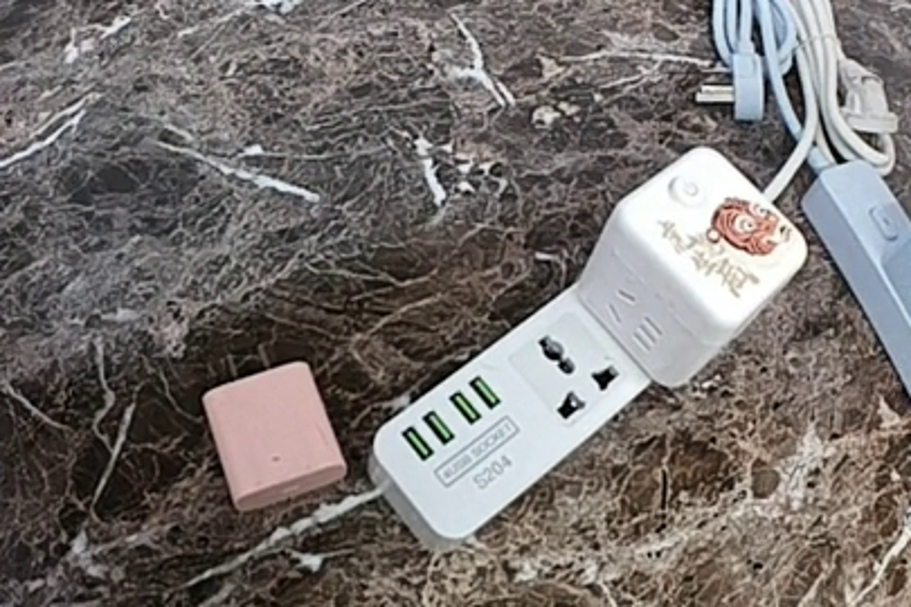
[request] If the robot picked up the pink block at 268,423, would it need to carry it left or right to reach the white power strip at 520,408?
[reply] right
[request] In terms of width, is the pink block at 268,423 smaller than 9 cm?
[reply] yes
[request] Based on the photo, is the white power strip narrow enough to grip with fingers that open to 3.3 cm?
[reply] no
